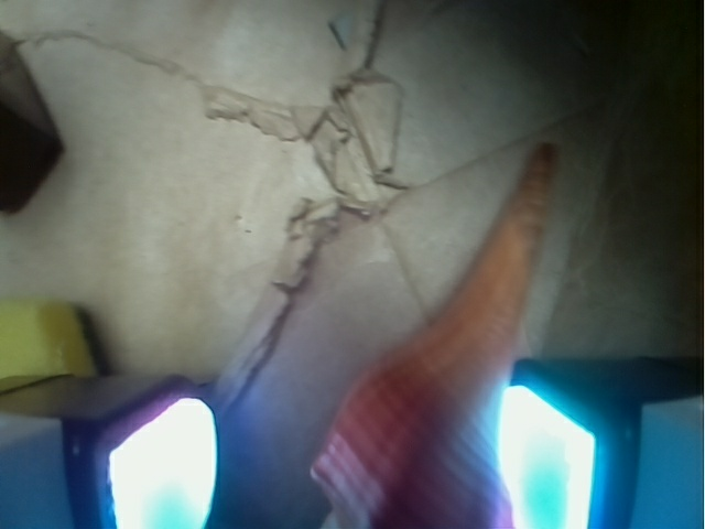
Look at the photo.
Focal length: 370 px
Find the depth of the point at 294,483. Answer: The depth of the point at 294,483 is 0.086 meters.
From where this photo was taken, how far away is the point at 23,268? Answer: From the viewpoint of this photo, the point at 23,268 is 0.086 meters away.
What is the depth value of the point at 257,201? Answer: The distance between the lens and the point at 257,201 is 0.088 meters.
